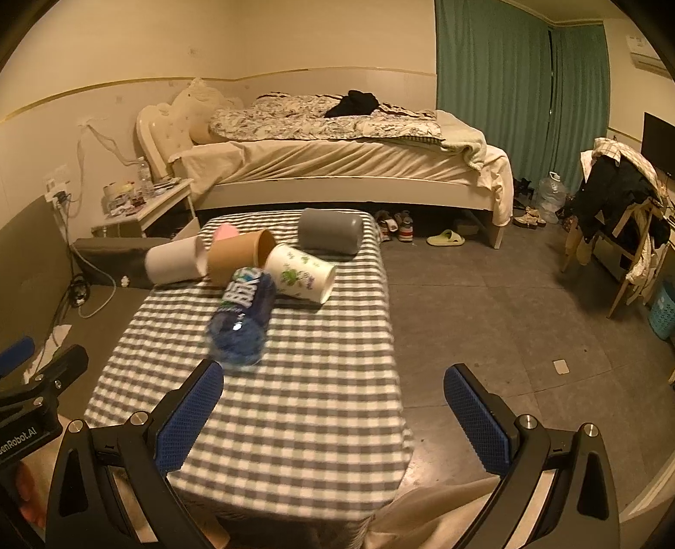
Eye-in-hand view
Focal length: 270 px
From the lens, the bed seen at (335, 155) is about 1.220 metres away.
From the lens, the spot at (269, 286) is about 0.317 metres away.
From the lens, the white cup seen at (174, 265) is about 0.371 metres away.
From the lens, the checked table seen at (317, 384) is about 0.261 metres away.
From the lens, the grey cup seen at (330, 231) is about 0.426 metres away.
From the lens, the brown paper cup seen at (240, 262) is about 0.336 metres away.
